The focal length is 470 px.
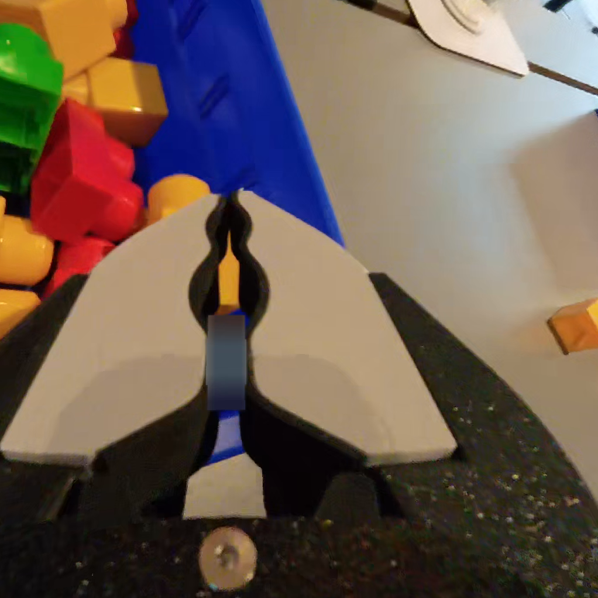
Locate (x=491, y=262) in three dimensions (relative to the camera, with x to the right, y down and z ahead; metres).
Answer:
(0.158, -0.037, 0.427)

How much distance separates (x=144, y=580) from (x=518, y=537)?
0.143 ft

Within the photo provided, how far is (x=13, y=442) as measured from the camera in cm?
6.3

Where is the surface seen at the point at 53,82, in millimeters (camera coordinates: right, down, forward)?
(-91, -80, 153)

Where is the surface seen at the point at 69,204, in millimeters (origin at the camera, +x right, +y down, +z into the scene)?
(-89, -37, 167)

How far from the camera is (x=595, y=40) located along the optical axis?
35.71 inches

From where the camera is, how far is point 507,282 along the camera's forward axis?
0.430m

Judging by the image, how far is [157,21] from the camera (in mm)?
226

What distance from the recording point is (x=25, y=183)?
191mm

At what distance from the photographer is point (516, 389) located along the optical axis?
0.387 m

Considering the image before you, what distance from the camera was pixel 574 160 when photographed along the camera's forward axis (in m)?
0.624

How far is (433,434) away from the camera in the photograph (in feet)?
0.243

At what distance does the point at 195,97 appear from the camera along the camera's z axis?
0.210 m
